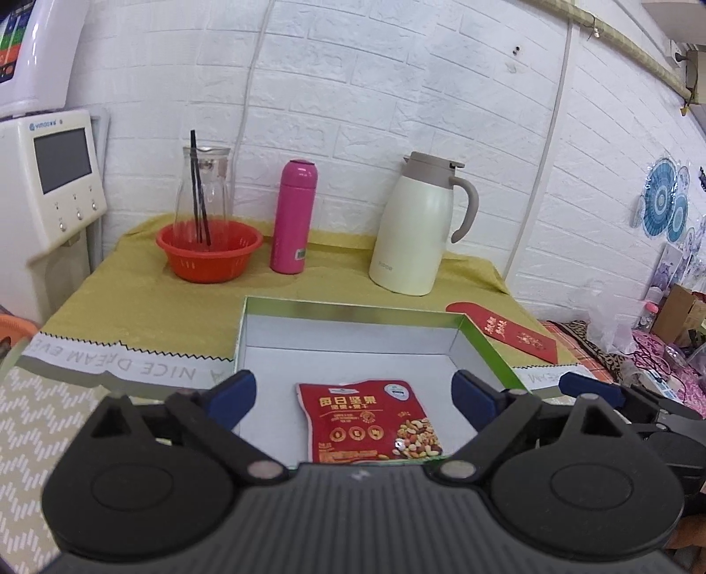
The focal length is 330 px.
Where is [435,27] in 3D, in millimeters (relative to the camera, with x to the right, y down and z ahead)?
(144, -532, 487)

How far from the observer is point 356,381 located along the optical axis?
361mm

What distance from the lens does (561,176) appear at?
27.41 inches

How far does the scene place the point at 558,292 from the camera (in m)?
0.88

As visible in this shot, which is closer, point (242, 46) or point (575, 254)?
point (242, 46)

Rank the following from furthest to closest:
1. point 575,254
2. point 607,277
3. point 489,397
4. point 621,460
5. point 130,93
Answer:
1. point 607,277
2. point 575,254
3. point 130,93
4. point 489,397
5. point 621,460

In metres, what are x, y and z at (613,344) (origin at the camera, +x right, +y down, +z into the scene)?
(0.752, 0.152, 0.771)

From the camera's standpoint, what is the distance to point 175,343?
0.34 metres

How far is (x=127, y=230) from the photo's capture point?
1.797ft

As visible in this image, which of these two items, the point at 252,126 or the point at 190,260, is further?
the point at 252,126

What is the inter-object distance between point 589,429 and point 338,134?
0.61 m

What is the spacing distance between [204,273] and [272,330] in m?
0.18

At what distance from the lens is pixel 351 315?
1.247 ft

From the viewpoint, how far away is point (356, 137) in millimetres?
578

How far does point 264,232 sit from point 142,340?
34.4cm

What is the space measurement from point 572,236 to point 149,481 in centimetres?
100.2

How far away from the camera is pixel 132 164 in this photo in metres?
0.49

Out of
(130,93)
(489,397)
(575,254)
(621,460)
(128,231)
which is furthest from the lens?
(575,254)

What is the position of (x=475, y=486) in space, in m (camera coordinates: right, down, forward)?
(0.022, 0.039, 0.055)

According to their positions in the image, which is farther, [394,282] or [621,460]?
[394,282]

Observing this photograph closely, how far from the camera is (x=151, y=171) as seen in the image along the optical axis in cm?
51.0

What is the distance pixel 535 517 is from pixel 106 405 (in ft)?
0.36

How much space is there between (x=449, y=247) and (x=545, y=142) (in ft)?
1.21
